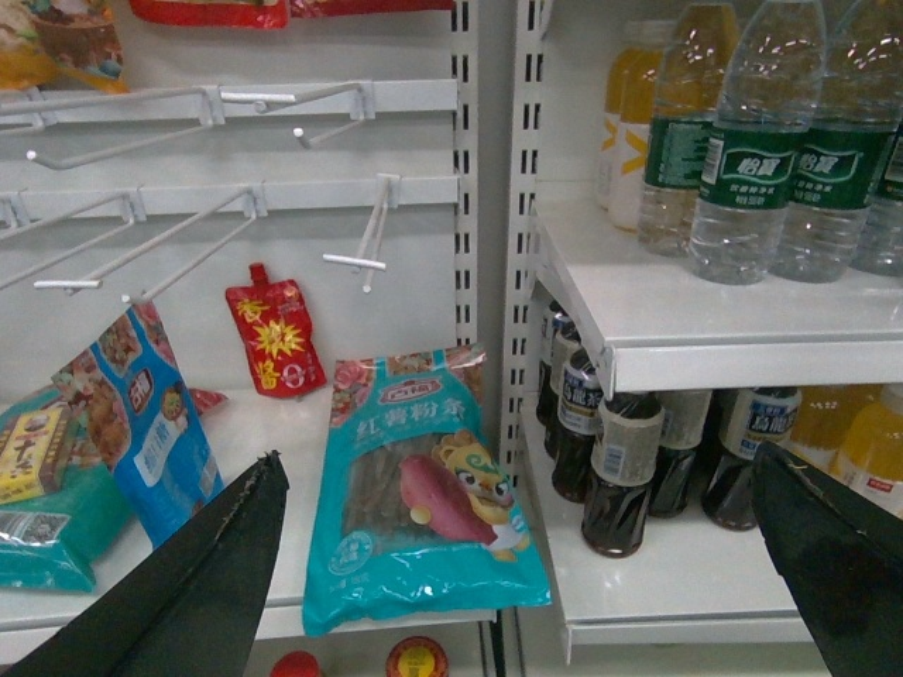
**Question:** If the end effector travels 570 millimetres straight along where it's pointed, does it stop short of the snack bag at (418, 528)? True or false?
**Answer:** False

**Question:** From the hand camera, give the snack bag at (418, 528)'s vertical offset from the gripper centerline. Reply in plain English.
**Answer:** For the arm to point straight at the snack bag at (418, 528), its up/down shift in the gripper's own frame is 316 millimetres down.

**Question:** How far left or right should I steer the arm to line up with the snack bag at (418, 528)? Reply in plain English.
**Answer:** Measured left/right from the fingertips, the snack bag at (418, 528) sits 46 millimetres to the left.

